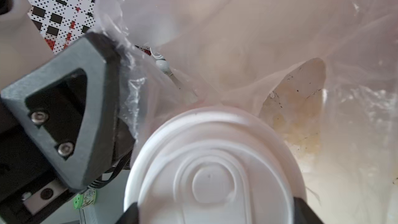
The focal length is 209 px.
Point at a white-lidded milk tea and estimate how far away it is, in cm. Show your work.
Location: (214, 205)
Endpoints: (125, 196), (293, 196)
Size in pixels = 293 − 125 = 168 px
Physical size ≈ 7.5 cm
Depth = focal length × physical size / size in pixels = 209 × 7.5 / 168 = 9.3 cm
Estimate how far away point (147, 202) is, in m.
0.09
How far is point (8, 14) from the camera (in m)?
0.13
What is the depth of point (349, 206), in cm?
24.5
